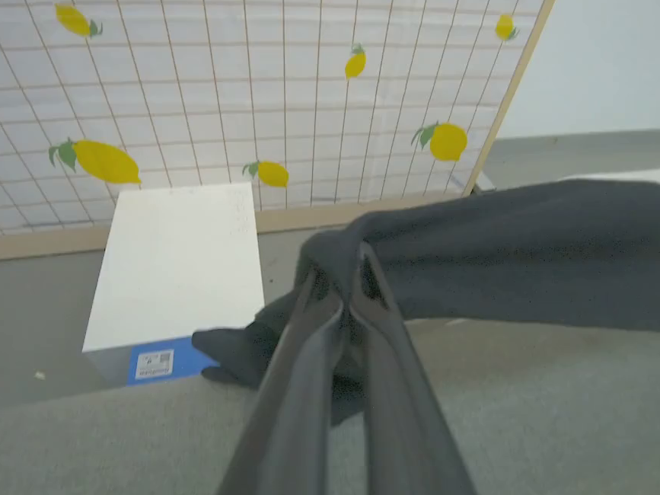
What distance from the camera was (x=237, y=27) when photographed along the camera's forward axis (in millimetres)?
475

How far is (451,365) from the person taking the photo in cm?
25.4

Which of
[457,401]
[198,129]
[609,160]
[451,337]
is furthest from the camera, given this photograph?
[609,160]

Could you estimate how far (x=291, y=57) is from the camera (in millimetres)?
521

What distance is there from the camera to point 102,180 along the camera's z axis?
1.978 ft

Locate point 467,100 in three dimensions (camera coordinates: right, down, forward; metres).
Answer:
(0.239, -0.258, 0.641)

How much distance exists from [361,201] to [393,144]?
0.475 feet

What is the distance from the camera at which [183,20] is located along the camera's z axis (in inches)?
17.88

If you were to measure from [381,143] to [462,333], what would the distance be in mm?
470

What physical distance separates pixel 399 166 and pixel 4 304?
29.52 inches

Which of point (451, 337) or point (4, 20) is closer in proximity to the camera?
point (451, 337)

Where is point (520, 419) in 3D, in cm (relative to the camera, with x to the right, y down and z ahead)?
(11.3, 10.3, 22.5)

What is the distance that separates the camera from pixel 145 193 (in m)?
0.635

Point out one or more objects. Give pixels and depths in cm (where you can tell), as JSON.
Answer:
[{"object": "lemon-patterned grid screen", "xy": [150, 81], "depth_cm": 50.2}, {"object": "garment", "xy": [530, 256]}, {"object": "white box", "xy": [176, 263], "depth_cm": 54.9}]

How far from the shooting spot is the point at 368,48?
0.535 m

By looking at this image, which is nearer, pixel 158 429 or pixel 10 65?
pixel 158 429

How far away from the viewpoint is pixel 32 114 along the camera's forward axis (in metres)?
0.498

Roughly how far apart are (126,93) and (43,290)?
0.402m
